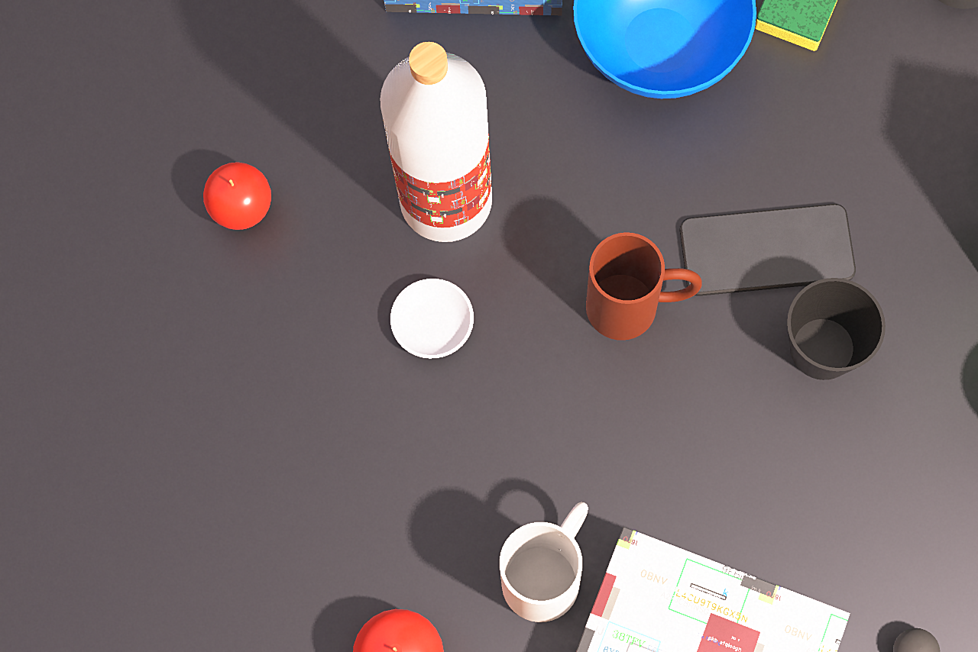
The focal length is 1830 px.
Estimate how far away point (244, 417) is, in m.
1.684
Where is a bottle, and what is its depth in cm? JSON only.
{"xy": [438, 143], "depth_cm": 150.1}
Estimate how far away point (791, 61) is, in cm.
177.3
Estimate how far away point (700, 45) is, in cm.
177.4
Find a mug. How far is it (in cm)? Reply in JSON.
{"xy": [542, 567], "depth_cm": 163.4}
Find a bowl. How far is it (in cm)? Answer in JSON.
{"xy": [432, 318], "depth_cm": 170.2}
